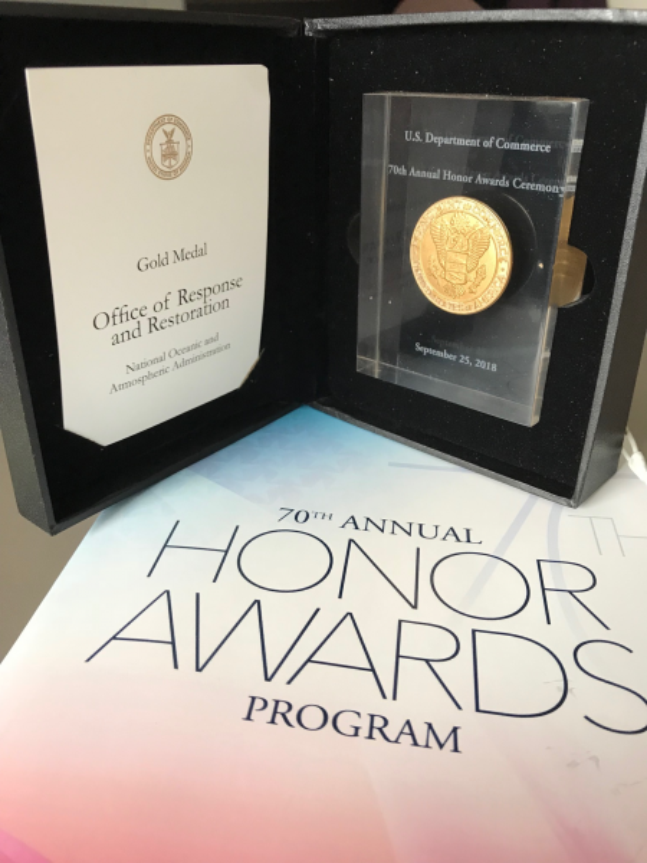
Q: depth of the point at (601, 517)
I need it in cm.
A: 38.2
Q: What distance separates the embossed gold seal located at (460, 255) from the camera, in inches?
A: 15.2
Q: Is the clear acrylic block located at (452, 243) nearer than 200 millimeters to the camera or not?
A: no
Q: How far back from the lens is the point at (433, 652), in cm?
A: 32.7
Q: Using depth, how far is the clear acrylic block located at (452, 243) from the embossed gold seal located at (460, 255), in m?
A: 0.005
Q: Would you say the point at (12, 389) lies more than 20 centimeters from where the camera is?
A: yes
